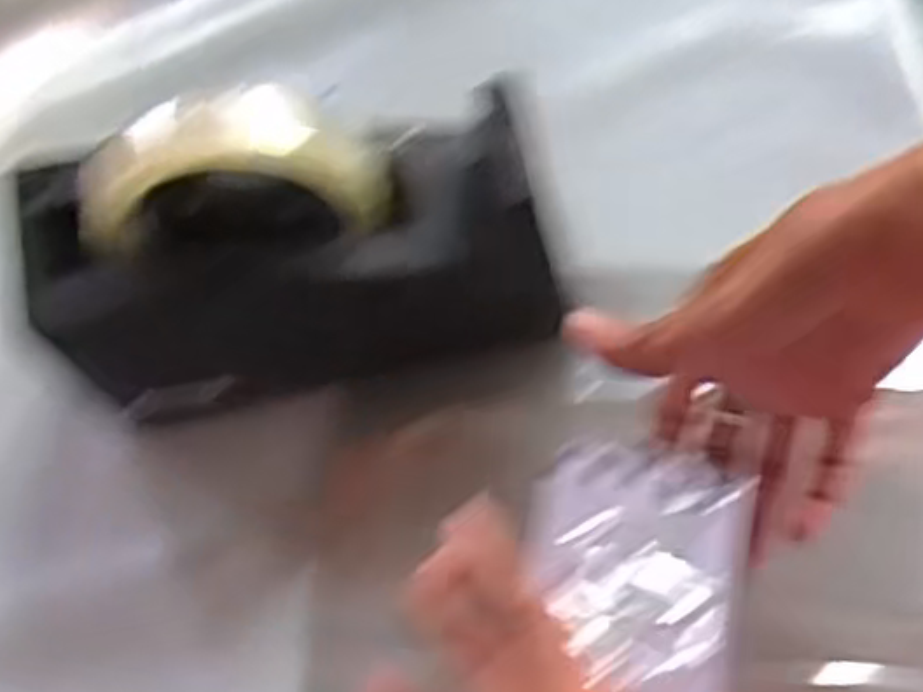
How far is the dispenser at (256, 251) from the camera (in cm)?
45.3
